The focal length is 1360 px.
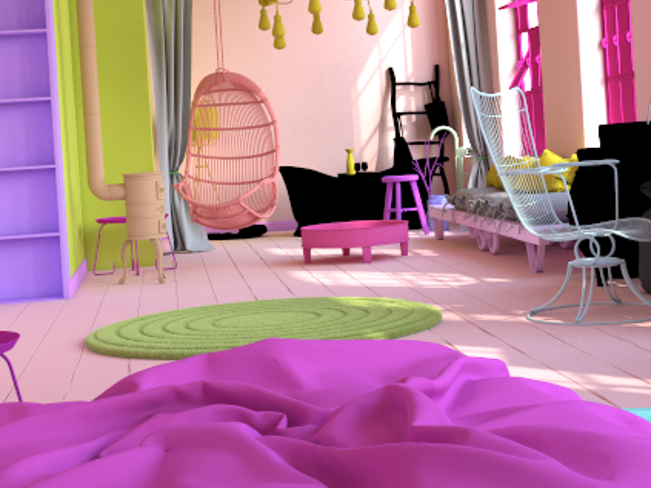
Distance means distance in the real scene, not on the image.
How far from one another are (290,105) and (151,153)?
11.9 ft

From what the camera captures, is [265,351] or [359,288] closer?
[265,351]

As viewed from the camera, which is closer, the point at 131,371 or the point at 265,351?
the point at 265,351

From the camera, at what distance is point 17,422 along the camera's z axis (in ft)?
10.1

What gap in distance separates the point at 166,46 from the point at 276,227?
9.56ft

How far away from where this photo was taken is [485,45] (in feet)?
44.0

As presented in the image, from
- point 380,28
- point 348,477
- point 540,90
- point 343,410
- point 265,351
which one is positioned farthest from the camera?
point 380,28

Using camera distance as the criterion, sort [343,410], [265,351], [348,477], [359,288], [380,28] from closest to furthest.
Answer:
[348,477], [343,410], [265,351], [359,288], [380,28]

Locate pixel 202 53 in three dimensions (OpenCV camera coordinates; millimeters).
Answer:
(-1351, -2100, 14981)

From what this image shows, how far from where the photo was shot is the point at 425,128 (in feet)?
50.3

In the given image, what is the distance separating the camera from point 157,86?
42.7ft

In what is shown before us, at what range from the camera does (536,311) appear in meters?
7.37

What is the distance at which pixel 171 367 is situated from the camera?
3502mm

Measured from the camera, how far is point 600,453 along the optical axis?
8.45 feet

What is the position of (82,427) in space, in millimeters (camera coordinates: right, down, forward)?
(-546, 410, 3146)

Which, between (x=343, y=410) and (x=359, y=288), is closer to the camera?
(x=343, y=410)

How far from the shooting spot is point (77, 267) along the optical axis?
10789 millimetres

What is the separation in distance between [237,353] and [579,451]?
46.4 inches

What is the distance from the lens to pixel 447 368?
322cm

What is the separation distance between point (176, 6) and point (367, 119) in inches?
119

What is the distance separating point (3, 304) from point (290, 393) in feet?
21.5

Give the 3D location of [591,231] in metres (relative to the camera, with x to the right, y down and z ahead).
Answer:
(1.43, -0.07, 7.27)

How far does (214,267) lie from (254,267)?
1.48 feet
